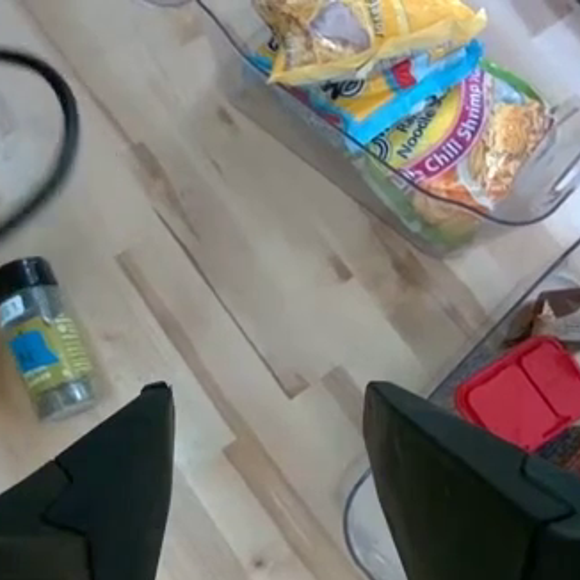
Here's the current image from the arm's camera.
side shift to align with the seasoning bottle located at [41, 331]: Left: 12.7 cm.
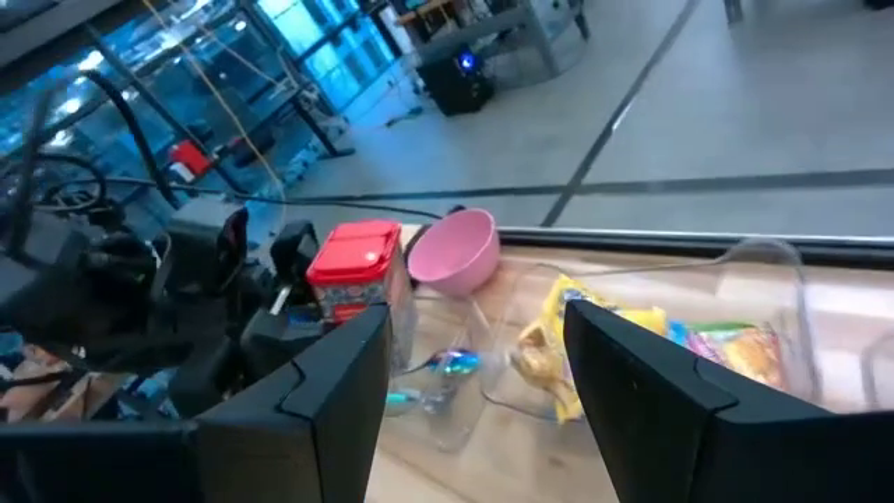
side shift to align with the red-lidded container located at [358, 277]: Left: 6.0 cm.
